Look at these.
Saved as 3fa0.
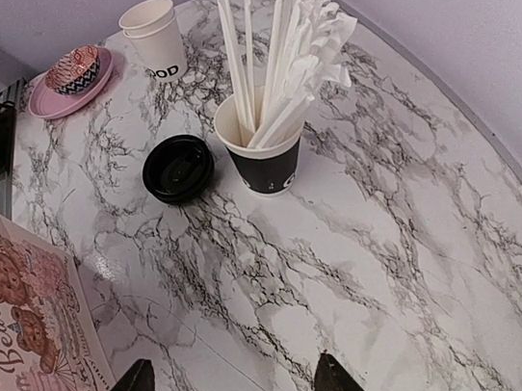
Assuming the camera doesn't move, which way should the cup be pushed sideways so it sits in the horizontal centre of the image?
right

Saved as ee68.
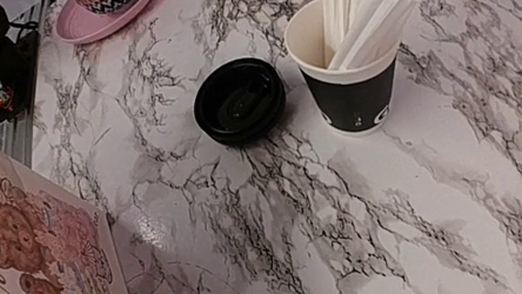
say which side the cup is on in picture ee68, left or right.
right

